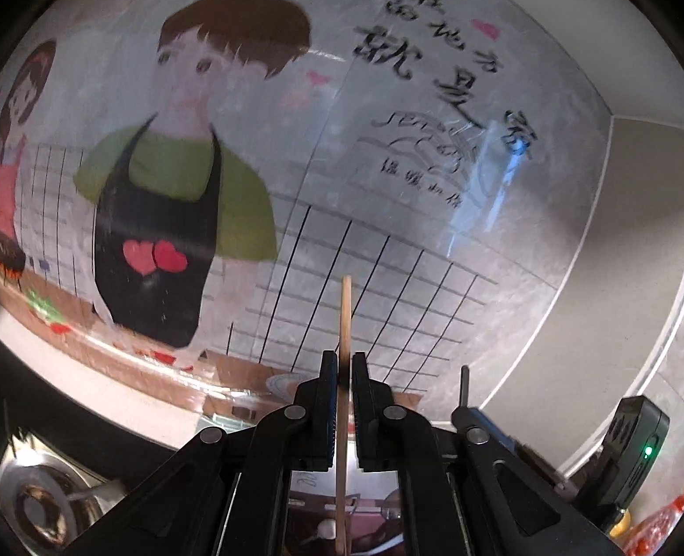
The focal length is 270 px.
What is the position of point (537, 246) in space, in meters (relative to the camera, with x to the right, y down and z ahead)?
(0.260, -0.045, 0.290)

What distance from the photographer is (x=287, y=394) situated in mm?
328

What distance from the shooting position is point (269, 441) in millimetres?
60

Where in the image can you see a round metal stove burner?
[37, 505]

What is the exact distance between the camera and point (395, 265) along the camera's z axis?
0.276 meters

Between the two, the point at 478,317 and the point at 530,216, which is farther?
the point at 478,317

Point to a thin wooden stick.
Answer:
[343, 324]

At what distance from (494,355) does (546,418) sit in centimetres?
13.7

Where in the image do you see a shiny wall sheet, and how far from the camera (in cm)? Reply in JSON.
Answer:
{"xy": [384, 188], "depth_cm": 24.3}

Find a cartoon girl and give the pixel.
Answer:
(15, 122)

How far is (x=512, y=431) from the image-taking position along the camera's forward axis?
1.056 ft

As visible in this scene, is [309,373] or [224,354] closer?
[224,354]

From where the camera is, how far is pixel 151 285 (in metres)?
0.248

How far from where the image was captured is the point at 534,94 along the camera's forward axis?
0.683 ft

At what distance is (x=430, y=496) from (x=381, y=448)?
2.5cm

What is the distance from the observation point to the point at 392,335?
1.021 feet

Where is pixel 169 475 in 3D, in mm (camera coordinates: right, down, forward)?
(-42, 47, 42)

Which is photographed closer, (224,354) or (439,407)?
(224,354)

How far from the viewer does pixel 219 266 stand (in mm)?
252

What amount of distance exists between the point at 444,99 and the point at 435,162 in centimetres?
6.9

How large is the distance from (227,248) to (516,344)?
1.392 feet

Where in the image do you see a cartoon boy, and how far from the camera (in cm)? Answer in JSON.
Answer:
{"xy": [178, 166], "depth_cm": 20.7}
